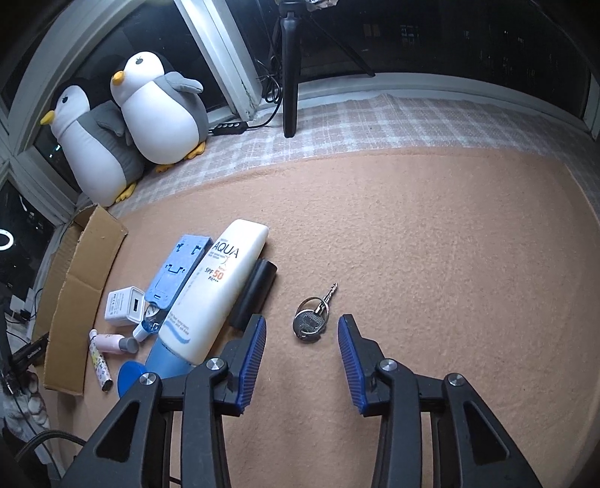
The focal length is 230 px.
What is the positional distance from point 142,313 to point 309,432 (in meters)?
0.187

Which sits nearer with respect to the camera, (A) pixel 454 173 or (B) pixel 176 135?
(A) pixel 454 173

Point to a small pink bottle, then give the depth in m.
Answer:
(112, 344), 0.161 m

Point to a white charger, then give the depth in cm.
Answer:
[123,307], 17.1 cm

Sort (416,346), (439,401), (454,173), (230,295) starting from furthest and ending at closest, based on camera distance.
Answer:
(454,173) → (230,295) → (416,346) → (439,401)

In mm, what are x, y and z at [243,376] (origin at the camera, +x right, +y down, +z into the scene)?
(-21, 42, 75)

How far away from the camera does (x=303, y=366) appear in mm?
135

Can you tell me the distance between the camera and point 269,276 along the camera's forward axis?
160mm

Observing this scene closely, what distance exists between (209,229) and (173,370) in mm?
138

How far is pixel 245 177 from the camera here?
0.784 ft

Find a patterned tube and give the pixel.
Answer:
[99,362]

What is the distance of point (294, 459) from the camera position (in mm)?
106

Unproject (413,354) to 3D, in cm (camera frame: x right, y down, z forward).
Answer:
(6.8, 5.7, 12.1)

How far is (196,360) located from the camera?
0.441ft

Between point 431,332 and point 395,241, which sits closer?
point 431,332

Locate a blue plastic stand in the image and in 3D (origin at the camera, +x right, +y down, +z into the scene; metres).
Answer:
(176, 268), at (-0.108, 0.007, 0.181)

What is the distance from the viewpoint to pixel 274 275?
0.165m

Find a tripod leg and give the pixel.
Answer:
(288, 74)

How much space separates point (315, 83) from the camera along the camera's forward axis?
29.9 cm

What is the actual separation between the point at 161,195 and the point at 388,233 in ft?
1.010

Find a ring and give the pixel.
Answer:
[313, 318]

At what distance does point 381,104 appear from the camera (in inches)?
10.19

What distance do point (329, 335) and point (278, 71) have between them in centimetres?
31.7
